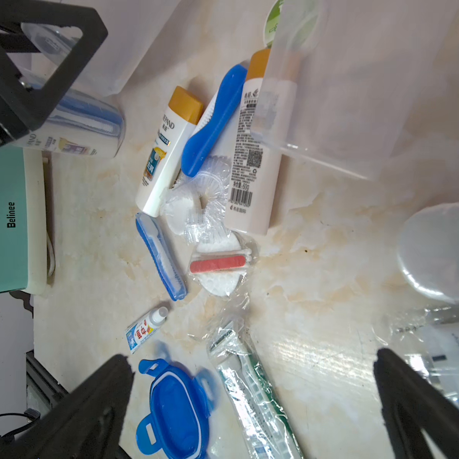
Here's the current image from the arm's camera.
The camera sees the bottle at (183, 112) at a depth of 23.3 cm.
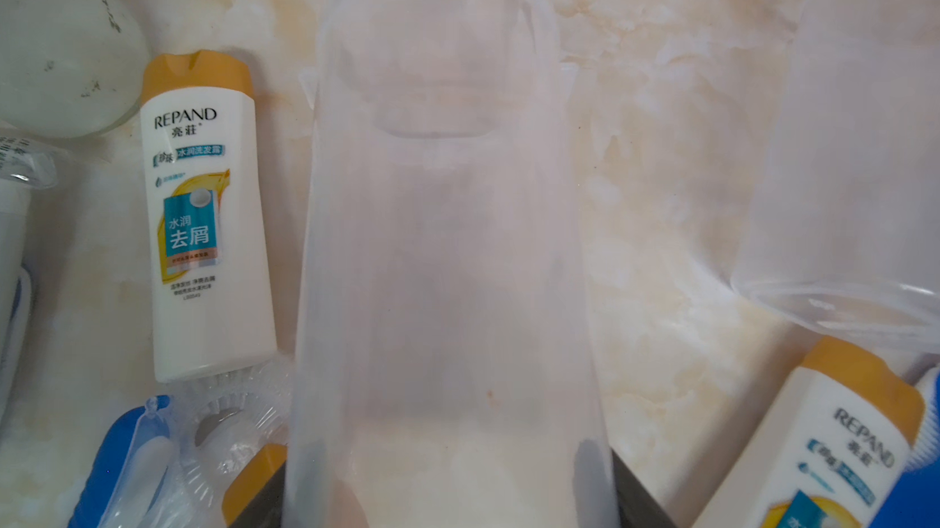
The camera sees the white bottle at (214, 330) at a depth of 12.8 cm.
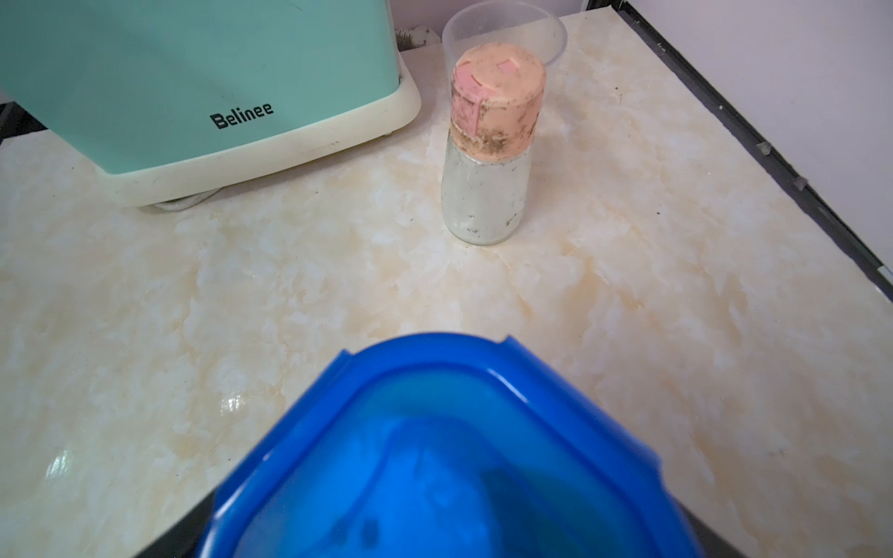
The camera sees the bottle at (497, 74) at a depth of 15.5 cm.
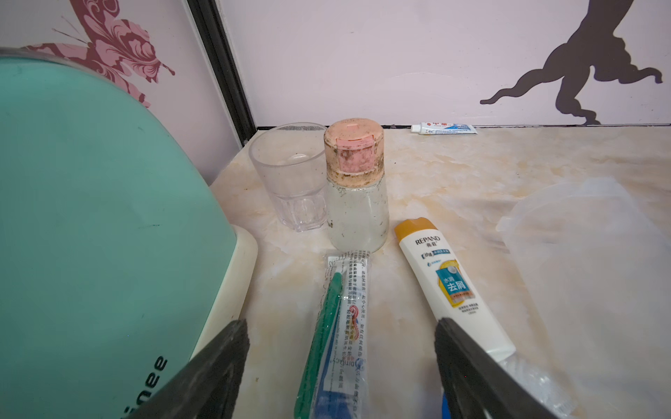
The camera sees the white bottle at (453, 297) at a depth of 17.3 cm.
